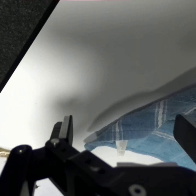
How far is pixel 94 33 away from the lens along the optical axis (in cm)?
18.8

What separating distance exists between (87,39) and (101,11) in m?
0.03

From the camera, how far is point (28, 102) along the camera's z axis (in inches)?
8.79

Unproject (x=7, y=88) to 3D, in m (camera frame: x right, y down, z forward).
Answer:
(-0.103, -0.011, 0.205)

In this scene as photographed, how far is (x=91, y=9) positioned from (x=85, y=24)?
0.050 feet

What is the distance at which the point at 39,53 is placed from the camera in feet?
0.62

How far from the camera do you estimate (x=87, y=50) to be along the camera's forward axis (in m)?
0.20

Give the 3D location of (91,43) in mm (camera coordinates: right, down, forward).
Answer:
(-7, -56, 194)

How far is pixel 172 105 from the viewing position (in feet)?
0.82

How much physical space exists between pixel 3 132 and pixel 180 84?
0.811 ft

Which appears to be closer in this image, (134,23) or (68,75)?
(134,23)

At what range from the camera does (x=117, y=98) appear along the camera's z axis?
25.0 cm

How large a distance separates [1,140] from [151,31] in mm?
238

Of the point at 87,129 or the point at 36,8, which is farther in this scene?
the point at 36,8

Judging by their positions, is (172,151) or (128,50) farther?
(172,151)

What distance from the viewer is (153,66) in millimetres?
229

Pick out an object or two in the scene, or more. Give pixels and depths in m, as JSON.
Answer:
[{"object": "blue striped towel", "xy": [181, 104], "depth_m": 0.248}]

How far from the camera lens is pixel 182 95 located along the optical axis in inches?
9.79
